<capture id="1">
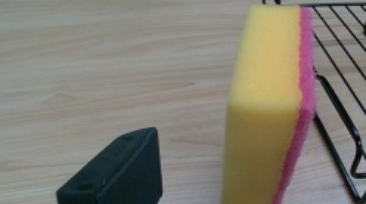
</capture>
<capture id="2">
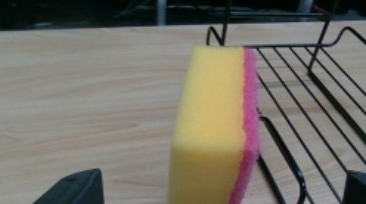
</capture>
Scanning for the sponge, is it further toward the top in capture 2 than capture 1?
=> No
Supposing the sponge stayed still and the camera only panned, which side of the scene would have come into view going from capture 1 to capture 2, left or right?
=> Right
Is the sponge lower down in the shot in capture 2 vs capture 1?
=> Yes
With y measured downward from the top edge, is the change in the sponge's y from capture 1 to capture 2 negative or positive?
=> Positive
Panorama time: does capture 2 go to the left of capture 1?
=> No
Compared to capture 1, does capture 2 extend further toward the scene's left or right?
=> Right
